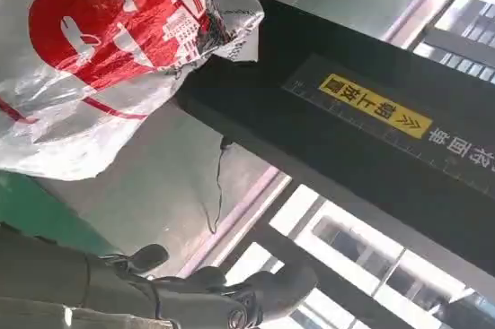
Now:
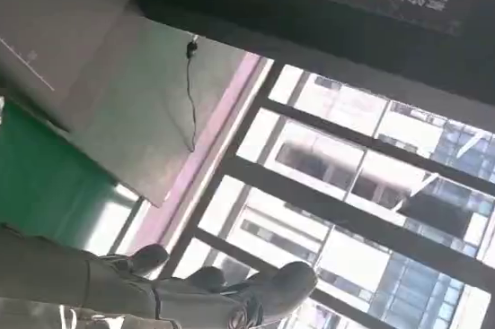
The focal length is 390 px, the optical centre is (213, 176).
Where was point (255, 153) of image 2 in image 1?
[288, 227]
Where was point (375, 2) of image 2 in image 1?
[430, 150]
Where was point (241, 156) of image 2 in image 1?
[273, 226]
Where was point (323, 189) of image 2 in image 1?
[352, 277]
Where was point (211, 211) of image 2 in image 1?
[233, 272]
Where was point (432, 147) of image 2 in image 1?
hidden
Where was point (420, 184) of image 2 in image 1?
[461, 292]
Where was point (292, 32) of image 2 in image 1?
[329, 165]
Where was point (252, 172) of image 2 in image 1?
[281, 245]
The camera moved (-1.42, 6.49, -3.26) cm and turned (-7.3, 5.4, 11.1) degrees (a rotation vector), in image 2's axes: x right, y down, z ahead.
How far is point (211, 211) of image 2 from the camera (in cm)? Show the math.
Match in image 1: (233, 272)
Lens distortion: small
Without the rotation = (233, 272) rotated by (7.3, -5.4, -11.1) degrees = (209, 219)
Shift in y = 219 - 211 = 8 px, too small to triangulate
Depth ≈ 310.4 cm
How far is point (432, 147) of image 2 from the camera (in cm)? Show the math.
Match in image 1: hidden, so can't triangulate
Depth ≈ 307.1 cm
